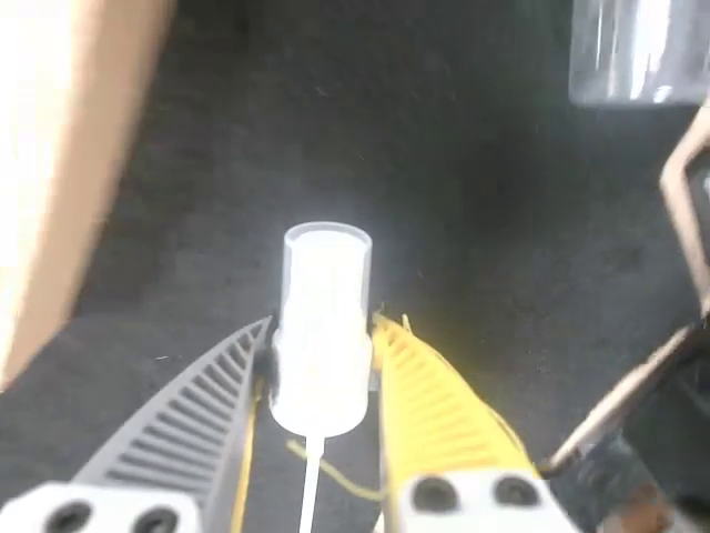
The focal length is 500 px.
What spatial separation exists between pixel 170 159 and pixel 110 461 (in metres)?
0.130

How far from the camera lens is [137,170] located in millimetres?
189

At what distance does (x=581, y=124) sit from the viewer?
18.0 cm

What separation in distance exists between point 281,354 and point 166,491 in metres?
0.044

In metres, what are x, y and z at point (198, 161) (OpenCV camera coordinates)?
(-0.054, -0.037, 0.188)

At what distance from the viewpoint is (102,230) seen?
0.198 metres

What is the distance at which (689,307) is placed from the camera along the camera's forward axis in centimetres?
20.4

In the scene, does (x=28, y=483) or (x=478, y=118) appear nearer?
(x=478, y=118)

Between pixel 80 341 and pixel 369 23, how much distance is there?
0.172m

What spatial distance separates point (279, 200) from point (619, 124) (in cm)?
12.6

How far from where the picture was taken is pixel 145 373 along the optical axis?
0.724 ft

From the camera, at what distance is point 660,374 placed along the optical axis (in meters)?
0.213

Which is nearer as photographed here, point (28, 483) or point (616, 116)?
point (616, 116)

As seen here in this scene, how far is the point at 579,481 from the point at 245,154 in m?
0.204

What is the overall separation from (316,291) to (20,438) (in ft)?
0.661

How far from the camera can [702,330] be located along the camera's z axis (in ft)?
0.676

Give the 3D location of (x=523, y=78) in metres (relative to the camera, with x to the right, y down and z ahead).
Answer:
(0.062, -0.063, 0.175)

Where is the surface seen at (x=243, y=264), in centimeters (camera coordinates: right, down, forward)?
(-4.0, 0.2, 20.3)

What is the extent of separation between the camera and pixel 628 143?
182 mm

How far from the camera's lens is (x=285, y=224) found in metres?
0.197
